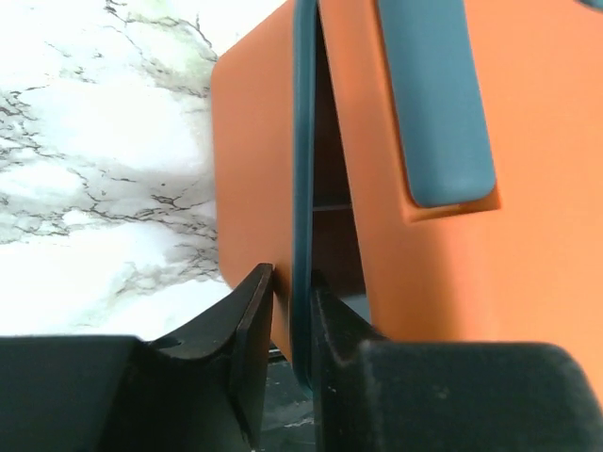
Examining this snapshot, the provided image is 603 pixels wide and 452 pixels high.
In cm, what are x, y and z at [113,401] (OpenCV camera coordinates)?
(-1.7, 1.5, 3.3)

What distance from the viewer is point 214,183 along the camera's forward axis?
0.253 m

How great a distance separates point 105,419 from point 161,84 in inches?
9.22

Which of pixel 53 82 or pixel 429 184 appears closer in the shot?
pixel 429 184

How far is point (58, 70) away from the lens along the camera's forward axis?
206 mm

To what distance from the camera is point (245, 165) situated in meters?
0.174

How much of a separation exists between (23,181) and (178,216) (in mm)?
89

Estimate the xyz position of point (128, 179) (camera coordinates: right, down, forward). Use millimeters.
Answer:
(-111, -32, 232)

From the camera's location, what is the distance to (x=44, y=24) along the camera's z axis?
20.0cm

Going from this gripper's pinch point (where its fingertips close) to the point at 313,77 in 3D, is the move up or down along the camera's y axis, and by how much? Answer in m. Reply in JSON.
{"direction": "up", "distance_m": 0.066}

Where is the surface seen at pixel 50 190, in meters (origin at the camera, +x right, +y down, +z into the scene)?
(-0.151, -0.024, 0.218)

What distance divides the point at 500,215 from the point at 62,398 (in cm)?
9.1

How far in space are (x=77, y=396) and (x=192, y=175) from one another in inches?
9.01

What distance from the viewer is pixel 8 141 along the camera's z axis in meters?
0.205

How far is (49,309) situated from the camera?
0.761 ft

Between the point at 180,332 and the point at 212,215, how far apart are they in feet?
0.604

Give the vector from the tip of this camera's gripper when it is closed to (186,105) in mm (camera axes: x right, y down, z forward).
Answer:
(-69, -99, 86)

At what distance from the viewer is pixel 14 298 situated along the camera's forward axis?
223 mm

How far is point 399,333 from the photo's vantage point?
0.092m

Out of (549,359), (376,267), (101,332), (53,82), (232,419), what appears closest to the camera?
(549,359)

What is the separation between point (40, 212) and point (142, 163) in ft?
0.215

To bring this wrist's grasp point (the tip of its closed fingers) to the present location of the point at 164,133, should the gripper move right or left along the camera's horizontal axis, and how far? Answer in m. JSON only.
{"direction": "left", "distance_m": 0.083}

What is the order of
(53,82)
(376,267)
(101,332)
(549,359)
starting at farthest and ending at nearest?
1. (101,332)
2. (53,82)
3. (376,267)
4. (549,359)

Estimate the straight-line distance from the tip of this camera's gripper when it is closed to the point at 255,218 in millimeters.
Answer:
31

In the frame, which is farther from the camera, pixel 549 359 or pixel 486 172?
pixel 486 172

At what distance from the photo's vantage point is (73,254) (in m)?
0.230
